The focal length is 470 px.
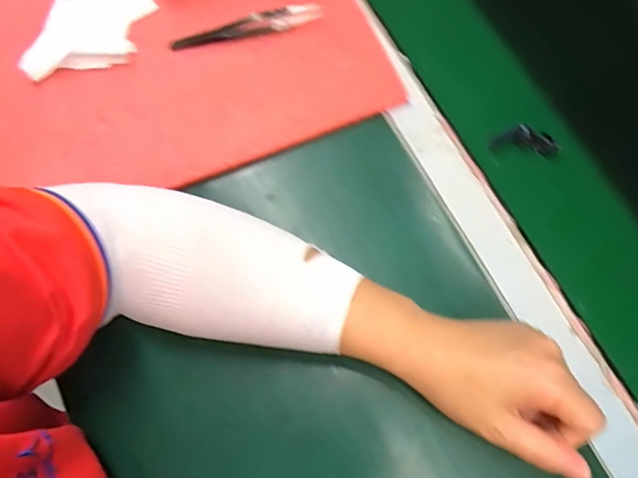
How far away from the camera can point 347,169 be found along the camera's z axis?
1.211ft

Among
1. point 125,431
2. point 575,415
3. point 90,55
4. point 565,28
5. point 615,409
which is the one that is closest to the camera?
point 575,415

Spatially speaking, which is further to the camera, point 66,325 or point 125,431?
point 125,431

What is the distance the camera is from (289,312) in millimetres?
285

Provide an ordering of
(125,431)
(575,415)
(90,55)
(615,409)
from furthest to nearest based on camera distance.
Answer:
(90,55) > (125,431) > (615,409) > (575,415)

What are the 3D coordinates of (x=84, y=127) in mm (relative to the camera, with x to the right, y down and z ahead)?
(-180, -83, 393)

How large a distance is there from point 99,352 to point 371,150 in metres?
0.24

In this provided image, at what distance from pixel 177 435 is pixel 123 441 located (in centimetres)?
3.6

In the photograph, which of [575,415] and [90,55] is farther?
[90,55]

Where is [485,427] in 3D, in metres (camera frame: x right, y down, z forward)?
(0.096, 0.109, 0.257)

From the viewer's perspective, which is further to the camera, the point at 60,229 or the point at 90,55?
the point at 90,55

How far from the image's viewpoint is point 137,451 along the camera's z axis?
1.047ft

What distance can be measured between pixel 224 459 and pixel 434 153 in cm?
27.3

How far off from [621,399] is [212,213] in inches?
11.60

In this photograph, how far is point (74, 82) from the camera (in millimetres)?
404

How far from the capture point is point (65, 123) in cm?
39.6

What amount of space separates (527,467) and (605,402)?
6.9 centimetres

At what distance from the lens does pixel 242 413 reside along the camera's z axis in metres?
0.33

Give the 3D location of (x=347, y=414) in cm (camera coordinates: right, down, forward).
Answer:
(2.1, 12.4, 32.1)

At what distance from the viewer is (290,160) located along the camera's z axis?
37.9 cm

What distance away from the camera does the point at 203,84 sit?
1.328 ft

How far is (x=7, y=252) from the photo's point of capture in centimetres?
22.8

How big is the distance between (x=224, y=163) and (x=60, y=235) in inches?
6.05
